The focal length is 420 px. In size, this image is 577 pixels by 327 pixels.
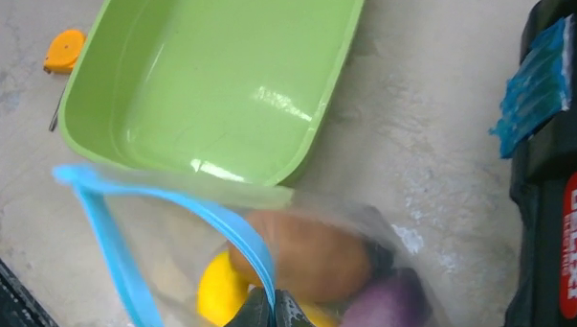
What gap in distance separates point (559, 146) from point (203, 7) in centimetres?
43.9

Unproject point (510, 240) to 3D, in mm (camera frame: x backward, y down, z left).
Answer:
(-355, 66, -190)

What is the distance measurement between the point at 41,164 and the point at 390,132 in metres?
0.42

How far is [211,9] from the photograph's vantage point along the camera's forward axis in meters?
0.53

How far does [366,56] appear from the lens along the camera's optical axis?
45.8 cm

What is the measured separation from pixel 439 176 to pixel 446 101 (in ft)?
0.26

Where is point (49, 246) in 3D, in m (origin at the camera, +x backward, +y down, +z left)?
(-0.461, 0.095, 0.274)

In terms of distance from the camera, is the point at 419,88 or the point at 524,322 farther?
the point at 419,88

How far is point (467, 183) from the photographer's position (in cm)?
38.2

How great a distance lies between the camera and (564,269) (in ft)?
0.73

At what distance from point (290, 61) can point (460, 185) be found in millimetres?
224

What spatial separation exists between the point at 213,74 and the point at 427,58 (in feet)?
0.78

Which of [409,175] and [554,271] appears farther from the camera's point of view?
[409,175]

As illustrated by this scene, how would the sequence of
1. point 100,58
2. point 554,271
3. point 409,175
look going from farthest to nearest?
point 100,58 → point 409,175 → point 554,271

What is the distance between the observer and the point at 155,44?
1.700 feet

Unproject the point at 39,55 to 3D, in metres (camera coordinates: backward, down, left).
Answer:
(-0.580, -0.151, 0.349)

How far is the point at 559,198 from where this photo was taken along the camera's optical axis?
0.24 metres

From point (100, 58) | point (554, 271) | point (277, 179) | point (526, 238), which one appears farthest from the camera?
point (100, 58)

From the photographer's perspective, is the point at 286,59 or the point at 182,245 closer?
the point at 182,245

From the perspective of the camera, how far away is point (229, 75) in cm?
48.6

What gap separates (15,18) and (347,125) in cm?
53.6

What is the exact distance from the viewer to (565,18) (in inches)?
10.41

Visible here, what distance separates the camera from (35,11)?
2.025 feet
